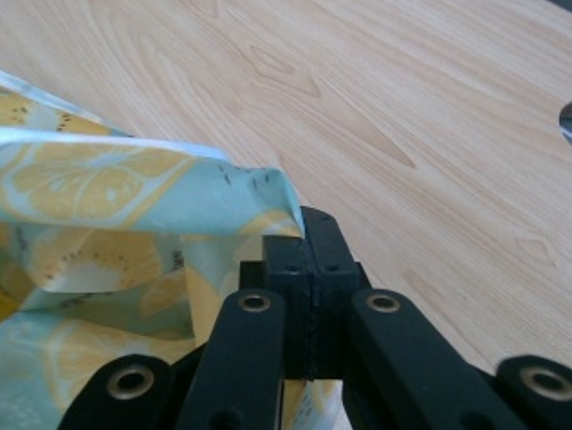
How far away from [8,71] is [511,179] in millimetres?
312

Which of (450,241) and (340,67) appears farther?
(340,67)

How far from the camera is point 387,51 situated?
26.3 centimetres

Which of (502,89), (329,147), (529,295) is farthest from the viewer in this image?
(502,89)

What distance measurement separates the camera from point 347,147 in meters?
0.23

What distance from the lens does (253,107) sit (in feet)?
0.78

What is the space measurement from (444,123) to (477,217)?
0.06m

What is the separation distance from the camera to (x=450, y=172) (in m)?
0.22

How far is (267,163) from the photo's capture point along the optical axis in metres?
0.22

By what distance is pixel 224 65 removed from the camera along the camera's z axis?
0.822 ft

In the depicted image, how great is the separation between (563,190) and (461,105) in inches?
2.89

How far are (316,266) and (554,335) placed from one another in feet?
0.53

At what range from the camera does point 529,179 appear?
0.734ft

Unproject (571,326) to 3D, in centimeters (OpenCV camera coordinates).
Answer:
(13.2, 5.2, 18.9)

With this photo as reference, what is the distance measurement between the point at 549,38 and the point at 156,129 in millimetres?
269

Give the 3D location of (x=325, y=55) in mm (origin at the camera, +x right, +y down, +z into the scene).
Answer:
(26, -105, 259)

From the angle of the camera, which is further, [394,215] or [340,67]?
[340,67]

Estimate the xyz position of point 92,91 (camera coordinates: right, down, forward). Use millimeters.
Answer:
(-120, -77, 236)

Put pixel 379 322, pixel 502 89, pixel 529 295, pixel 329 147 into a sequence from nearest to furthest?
pixel 379 322 < pixel 529 295 < pixel 329 147 < pixel 502 89

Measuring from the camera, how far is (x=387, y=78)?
25.2 centimetres

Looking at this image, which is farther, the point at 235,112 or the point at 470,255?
the point at 235,112

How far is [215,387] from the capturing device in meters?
0.05

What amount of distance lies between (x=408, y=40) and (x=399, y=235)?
14.6 cm
